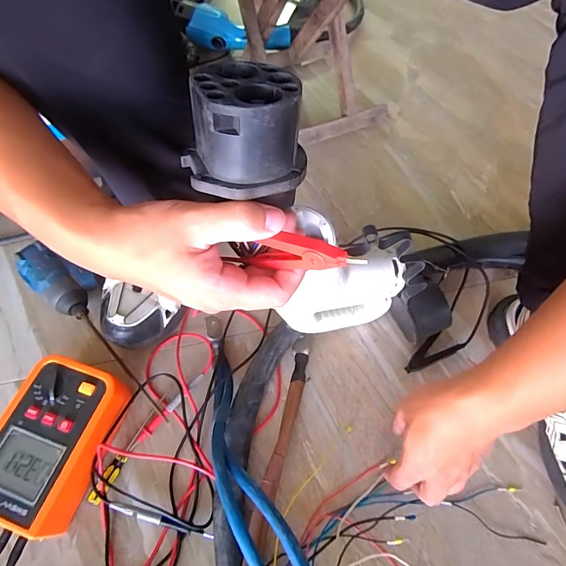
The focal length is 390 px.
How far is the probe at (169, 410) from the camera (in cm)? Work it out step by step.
Opposite edges: (136, 441), (203, 374)
Physical size ≈ 11.1 cm
Size in the image = sqrt((203 - 136)^2 + (441 - 374)^2) = 95 px
Depth = focal length * physical size / size in the image = 390 * 11.1 / 95 = 45.6 cm
